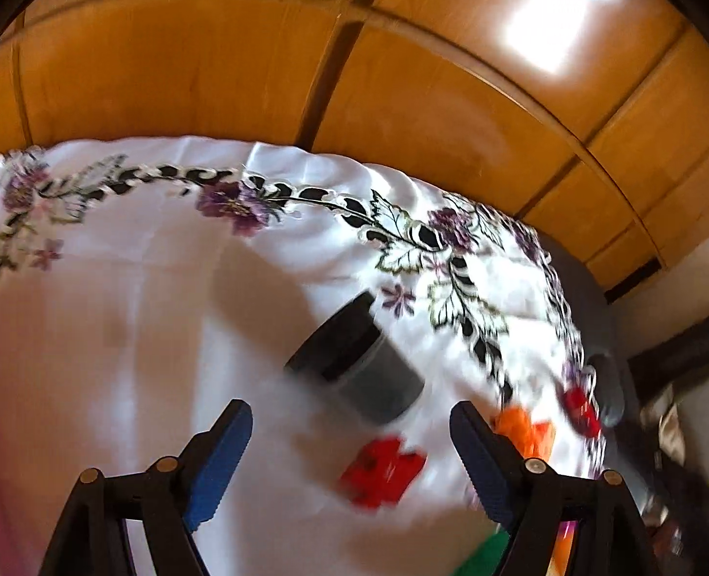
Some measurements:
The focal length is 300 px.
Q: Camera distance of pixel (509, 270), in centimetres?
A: 30.1 cm
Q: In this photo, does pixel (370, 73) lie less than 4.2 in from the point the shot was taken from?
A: no
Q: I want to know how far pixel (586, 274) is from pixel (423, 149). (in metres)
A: 0.398 m
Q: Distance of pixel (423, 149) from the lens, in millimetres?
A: 343 mm
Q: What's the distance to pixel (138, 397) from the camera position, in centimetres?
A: 11.2 cm
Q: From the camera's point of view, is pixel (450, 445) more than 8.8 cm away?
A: yes
